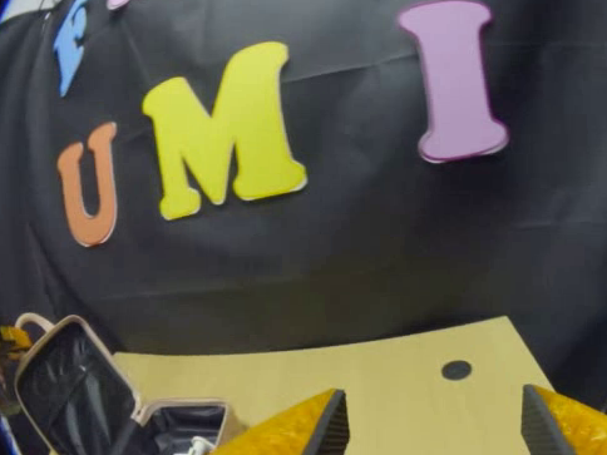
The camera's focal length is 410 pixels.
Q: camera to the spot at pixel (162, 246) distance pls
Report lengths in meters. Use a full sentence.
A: The camera is separated from the spot at pixel (162, 246) by 0.853 m.
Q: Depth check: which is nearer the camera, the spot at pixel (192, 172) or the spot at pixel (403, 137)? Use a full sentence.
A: Of the spot at pixel (192, 172) and the spot at pixel (403, 137), the one in front from the camera's view is the spot at pixel (403, 137).
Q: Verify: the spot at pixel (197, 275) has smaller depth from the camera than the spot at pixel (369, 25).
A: no
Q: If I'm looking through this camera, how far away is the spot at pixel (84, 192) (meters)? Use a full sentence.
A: The distance from the camera to the spot at pixel (84, 192) is 0.835 m.
